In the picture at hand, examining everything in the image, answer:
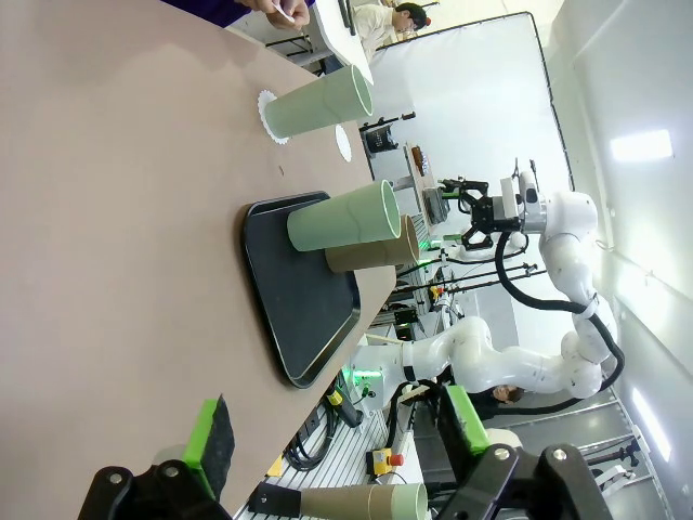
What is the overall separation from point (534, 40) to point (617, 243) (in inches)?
84.09

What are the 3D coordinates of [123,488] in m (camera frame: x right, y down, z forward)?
(-0.058, 0.059, 0.080)

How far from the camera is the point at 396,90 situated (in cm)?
325.3

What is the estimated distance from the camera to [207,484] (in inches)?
3.84

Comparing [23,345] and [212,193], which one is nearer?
[23,345]

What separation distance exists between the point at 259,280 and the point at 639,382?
4.19 meters

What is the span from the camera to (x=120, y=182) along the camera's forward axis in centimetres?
31.1

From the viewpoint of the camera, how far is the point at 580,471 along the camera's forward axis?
0.08m

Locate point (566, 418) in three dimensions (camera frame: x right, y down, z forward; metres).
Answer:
(2.315, 1.603, 3.412)

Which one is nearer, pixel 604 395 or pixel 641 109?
pixel 641 109

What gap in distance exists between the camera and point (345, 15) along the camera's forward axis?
1.41m

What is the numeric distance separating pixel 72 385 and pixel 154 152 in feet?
0.79

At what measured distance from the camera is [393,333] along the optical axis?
2.58 meters

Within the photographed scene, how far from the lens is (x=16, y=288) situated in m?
0.20

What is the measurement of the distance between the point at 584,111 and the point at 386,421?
3.73m

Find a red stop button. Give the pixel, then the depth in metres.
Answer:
(381,460), 1.055 metres

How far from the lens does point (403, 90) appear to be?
10.624ft

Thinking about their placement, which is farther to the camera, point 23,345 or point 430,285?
point 430,285
